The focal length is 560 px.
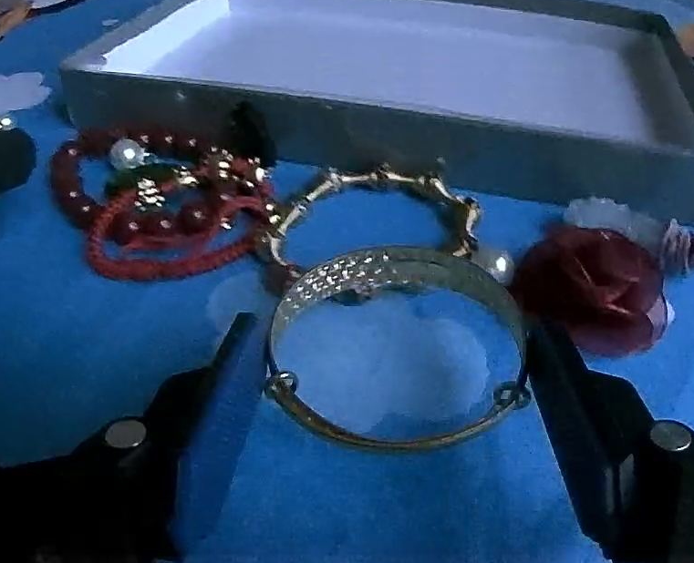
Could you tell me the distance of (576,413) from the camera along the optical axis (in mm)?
83

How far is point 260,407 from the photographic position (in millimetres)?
143

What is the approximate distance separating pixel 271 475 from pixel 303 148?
5.07 inches

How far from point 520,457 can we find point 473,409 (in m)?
0.018

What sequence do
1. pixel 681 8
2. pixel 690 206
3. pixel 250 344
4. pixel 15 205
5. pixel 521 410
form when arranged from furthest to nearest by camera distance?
pixel 681 8 > pixel 15 205 > pixel 690 206 > pixel 521 410 > pixel 250 344

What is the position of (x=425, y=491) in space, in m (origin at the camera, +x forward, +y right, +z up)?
(0.126, 0.017, -0.050)

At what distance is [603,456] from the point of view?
6.9cm

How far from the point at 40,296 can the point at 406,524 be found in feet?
0.439

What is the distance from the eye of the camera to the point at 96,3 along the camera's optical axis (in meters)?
0.404

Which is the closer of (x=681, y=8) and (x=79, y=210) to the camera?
(x=79, y=210)

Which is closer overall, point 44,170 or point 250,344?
point 250,344

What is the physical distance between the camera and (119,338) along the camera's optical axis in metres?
0.159

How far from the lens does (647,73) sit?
0.269 meters

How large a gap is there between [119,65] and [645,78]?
29.1 cm

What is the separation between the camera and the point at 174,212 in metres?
0.190

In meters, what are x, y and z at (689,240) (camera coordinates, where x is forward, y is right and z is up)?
(0.158, 0.111, 0.010)

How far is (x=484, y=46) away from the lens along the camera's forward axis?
0.977ft

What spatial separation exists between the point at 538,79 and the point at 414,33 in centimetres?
8.6

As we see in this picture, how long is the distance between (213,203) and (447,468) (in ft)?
0.382

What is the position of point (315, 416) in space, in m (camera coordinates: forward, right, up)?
(0.123, -0.007, -0.030)

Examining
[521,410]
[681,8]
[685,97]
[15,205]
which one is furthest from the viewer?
[681,8]

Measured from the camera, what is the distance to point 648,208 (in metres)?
0.187

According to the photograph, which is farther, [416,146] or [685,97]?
[685,97]
